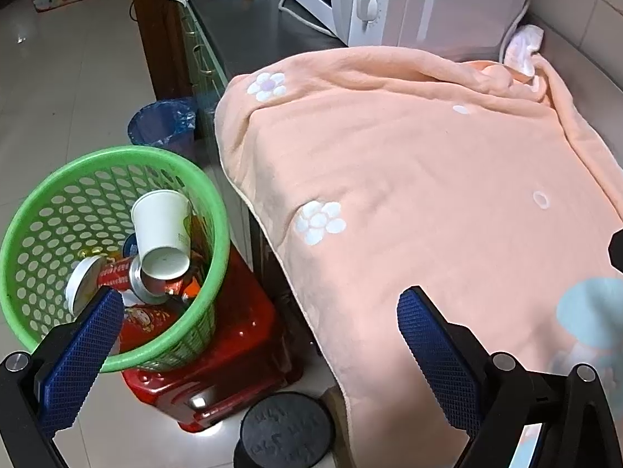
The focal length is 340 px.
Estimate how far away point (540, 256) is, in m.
0.25
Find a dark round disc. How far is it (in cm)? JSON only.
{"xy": [287, 431], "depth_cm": 62.0}
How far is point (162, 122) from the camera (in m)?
1.25
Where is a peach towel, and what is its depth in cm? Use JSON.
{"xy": [385, 171], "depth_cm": 31.6}
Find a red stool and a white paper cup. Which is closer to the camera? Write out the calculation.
Red stool: at (247, 361), depth ≈ 52.9 cm
White paper cup: at (161, 213), depth ≈ 35.9 cm
Comparison: 35.9 < 52.9
Closer: white paper cup
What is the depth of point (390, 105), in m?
0.38
